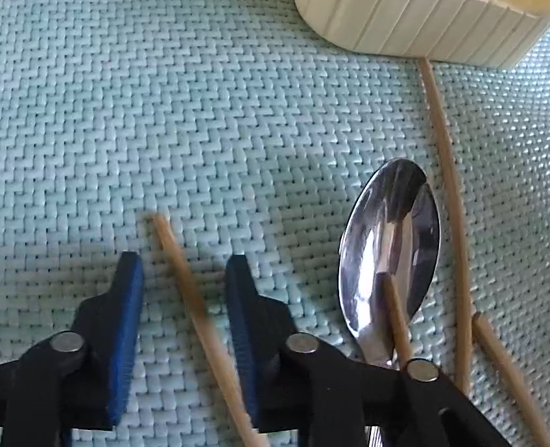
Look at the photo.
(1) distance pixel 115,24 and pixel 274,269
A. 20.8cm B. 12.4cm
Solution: B. 12.4cm
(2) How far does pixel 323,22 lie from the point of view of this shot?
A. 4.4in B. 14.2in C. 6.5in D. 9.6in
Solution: C. 6.5in
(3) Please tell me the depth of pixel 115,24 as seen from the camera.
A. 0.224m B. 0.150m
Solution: B. 0.150m
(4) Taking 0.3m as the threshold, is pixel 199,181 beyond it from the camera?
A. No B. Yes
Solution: A. No
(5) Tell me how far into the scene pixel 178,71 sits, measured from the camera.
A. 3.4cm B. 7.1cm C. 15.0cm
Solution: C. 15.0cm
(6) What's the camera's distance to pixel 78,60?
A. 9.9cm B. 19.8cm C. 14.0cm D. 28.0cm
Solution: C. 14.0cm
